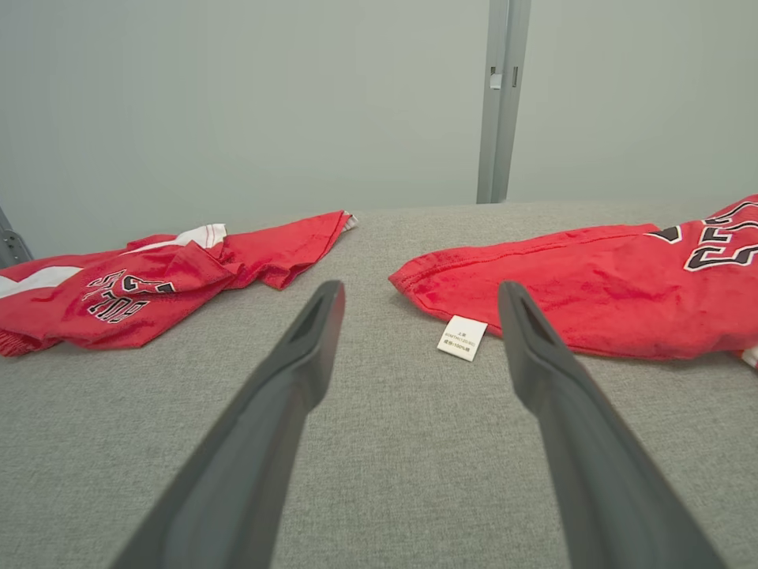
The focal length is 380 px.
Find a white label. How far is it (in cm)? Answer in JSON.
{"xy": [463, 333], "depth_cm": 26.9}
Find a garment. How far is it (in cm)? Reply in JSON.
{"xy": [98, 301], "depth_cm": 28.2}
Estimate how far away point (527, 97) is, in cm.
72.6
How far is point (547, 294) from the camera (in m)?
0.28
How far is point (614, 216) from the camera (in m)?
0.45
